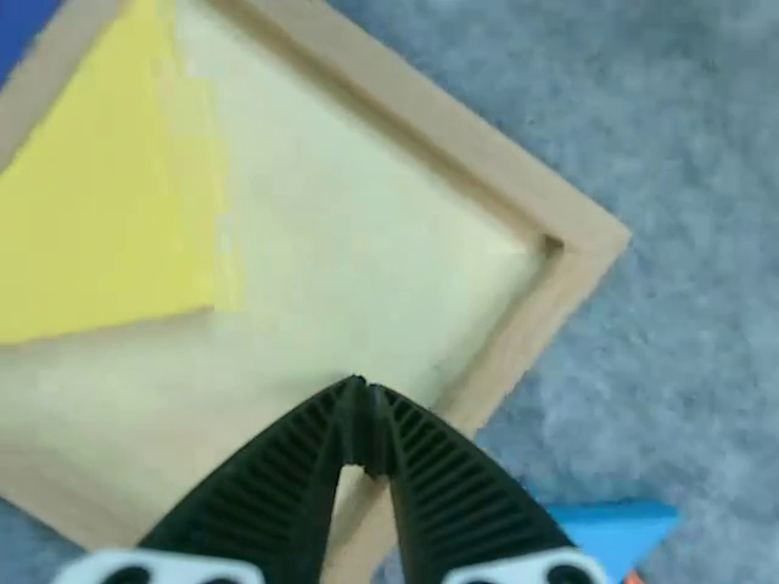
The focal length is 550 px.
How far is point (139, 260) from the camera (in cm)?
11.0
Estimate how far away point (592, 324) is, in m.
0.118
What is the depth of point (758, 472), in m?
0.122
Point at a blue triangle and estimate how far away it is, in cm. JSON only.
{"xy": [617, 534], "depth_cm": 11.5}
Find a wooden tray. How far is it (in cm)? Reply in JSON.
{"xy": [418, 256], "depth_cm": 11.3}
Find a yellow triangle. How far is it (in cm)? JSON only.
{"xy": [106, 228], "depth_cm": 10.9}
